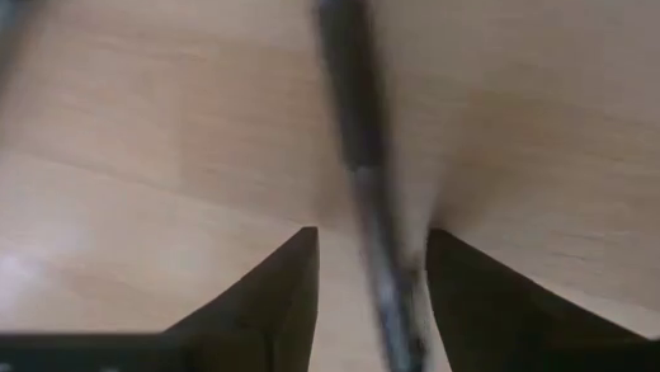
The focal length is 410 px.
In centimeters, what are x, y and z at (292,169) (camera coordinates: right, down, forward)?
(-1.0, -0.4, 10.8)

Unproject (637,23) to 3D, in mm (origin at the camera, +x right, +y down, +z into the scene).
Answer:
(57, -30, 73)

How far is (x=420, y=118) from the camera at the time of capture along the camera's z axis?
0.304 feet

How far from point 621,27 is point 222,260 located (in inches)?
4.65

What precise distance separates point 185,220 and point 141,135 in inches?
1.13

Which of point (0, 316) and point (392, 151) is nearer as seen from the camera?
point (392, 151)

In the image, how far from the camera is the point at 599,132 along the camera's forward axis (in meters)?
0.085

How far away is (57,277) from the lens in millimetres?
160

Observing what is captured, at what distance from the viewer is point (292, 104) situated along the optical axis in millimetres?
98

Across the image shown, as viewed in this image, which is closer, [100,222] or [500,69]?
[500,69]

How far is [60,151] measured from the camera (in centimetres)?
12.4

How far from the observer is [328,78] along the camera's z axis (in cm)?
9.1

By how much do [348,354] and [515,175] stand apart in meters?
0.085

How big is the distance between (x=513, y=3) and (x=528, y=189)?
0.042 m

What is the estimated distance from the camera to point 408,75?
0.289ft

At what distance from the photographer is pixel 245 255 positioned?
12.9cm

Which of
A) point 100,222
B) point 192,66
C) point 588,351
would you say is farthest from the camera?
point 100,222

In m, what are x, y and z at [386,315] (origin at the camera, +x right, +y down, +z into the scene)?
(0.017, 0.038, 0.122)

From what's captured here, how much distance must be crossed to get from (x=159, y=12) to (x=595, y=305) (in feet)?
0.430

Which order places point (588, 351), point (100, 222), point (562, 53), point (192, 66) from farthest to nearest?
point (100, 222) > point (192, 66) > point (562, 53) > point (588, 351)

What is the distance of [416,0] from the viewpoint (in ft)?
0.263

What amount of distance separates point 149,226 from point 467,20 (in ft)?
0.358

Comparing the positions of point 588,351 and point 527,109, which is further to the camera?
point 527,109
